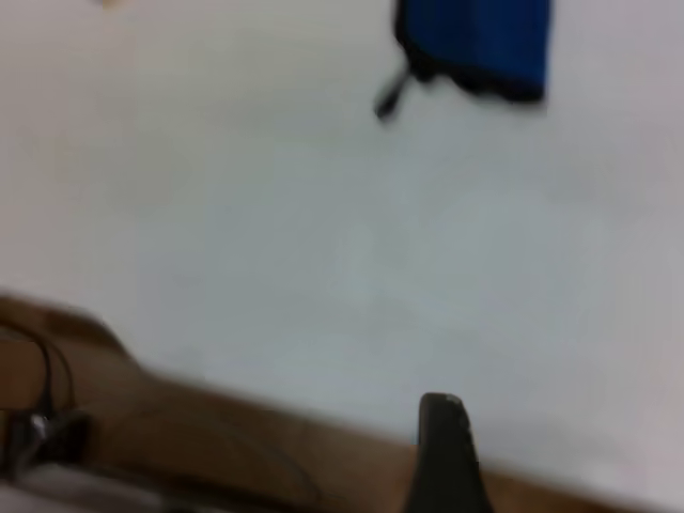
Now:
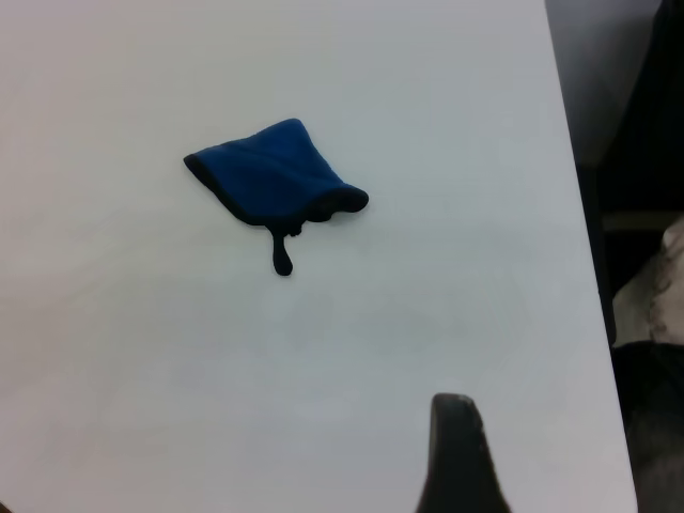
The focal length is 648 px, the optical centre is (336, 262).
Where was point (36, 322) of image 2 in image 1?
[153, 151]
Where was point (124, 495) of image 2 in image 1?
[227, 349]
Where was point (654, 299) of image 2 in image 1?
out of view
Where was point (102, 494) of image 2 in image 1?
[206, 343]
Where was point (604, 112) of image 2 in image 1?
out of view
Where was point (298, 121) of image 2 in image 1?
out of view
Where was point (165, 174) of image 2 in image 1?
out of view
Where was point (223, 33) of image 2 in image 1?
out of view
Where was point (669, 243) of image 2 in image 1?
out of view
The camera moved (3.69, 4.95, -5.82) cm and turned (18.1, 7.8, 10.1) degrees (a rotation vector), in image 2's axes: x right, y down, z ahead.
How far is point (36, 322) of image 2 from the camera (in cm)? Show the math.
In image 1: (153, 151)
Lens distortion: small
With the camera's turn undone = (153, 151) rotated by (-18.1, -7.8, -10.1) degrees = (53, 400)
Parallax in y = 400 - 322 = 78 px
Pixels from centre = 400 - 262 = 138 px
Depth = (focal length * move down - pixels from centre * move ahead) / parallax = (648 * 4.95 - 138 * (-5.82)) / 78 = (3207.6 - (-803.16)) / 78 = 4010.76 / 78 = 51.4 cm
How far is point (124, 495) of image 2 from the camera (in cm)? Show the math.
In image 1: (227, 349)
Lens distortion: small
With the camera's turn undone = (227, 349) rotated by (-18.1, -7.8, -10.1) degrees = (156, 611)
Parallax in y = 611 - 495 = 116 px
Pixels from centre = 611 - 262 = 349 px
Depth = (focal length * move down - pixels from centre * move ahead) / parallax = (648 * 4.95 - 349 * (-5.82)) / 116 = (3207.6 - (-2031.18)) / 116 = 5238.78 / 116 = 45.2 cm
